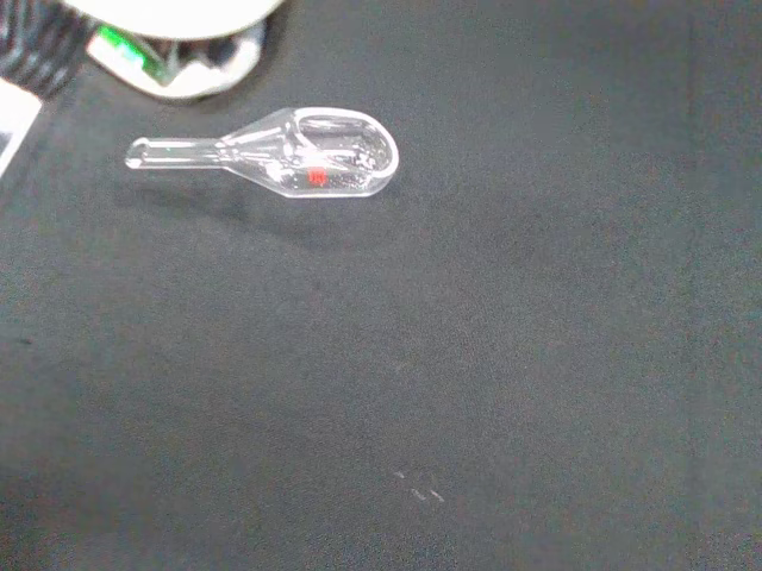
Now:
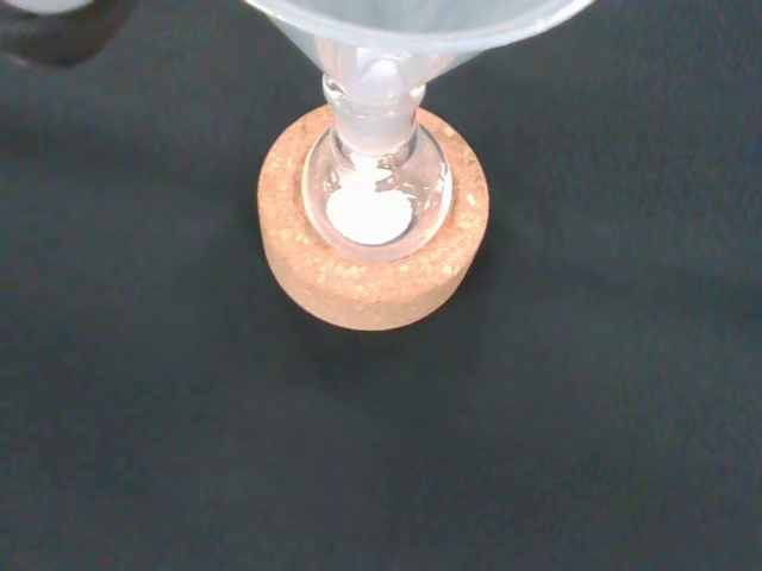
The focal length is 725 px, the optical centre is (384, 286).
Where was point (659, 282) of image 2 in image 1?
out of view
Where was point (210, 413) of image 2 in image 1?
out of view
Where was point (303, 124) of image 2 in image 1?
out of view
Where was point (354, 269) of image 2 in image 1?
out of view
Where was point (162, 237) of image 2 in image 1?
out of view
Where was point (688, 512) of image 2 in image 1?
out of view
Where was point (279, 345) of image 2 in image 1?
out of view
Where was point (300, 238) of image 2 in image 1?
out of view
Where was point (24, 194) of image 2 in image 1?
out of view
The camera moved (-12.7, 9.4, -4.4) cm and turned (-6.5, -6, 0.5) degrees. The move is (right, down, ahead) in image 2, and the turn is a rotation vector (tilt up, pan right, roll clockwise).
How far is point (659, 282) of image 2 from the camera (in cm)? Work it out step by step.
Same point in image 1: out of view, so can't triangulate
Estimated depth: about 27.7 cm
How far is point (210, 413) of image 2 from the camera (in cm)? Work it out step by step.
Same point in image 1: out of view, so can't triangulate
Estimated depth: about 24.3 cm
